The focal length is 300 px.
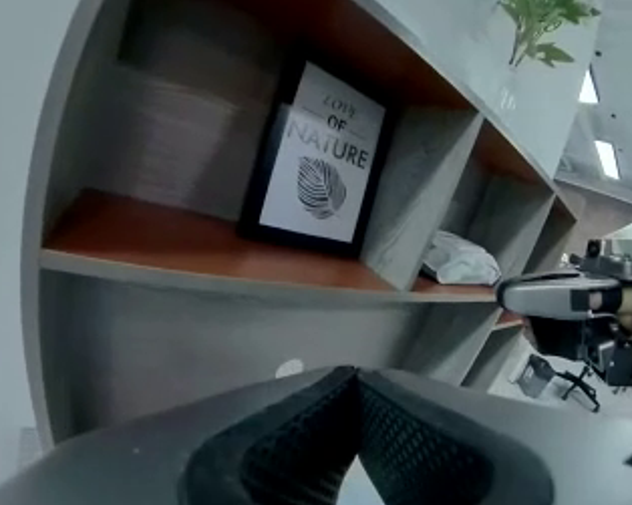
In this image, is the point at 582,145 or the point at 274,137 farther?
the point at 582,145

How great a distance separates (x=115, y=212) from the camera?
23.1cm

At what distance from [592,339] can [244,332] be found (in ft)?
1.34

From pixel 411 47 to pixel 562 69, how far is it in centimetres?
69.4

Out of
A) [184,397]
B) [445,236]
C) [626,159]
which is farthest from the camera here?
[626,159]

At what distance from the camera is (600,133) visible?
265.1cm

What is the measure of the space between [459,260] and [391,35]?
1.009 ft

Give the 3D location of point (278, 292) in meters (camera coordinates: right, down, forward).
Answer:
(-0.029, 0.031, 0.236)

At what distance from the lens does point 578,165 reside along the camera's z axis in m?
3.66

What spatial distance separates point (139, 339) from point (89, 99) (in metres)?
0.27

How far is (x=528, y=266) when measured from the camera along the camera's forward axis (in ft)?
2.18

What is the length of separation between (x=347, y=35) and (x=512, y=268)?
48.3 cm

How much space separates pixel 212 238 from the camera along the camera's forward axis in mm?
264

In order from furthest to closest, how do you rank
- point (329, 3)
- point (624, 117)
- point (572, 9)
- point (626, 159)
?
1. point (626, 159)
2. point (624, 117)
3. point (572, 9)
4. point (329, 3)

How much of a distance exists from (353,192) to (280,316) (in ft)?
0.66

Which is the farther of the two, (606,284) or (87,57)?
(606,284)

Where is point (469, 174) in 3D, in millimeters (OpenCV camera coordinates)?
(278, -141, 495)

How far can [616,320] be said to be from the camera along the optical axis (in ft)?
0.66

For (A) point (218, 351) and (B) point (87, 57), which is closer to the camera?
(B) point (87, 57)

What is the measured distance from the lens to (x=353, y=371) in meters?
0.11

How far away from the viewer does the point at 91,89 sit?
0.17 meters

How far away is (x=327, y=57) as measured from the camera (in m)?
0.28

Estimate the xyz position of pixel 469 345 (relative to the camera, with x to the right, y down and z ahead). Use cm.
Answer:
(29.4, 18.6, 53.8)
